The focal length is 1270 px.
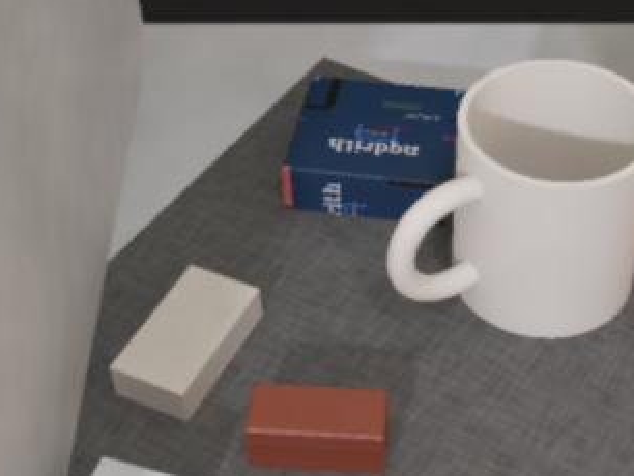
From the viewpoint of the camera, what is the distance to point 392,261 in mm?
453

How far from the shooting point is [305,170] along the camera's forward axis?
524mm

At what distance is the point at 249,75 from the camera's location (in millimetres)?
610

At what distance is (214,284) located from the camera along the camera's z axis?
19.39 inches

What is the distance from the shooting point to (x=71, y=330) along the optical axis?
1.515 feet

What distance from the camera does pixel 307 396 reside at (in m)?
0.444

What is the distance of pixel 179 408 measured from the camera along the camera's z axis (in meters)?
0.462

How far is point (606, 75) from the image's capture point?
1.552 feet
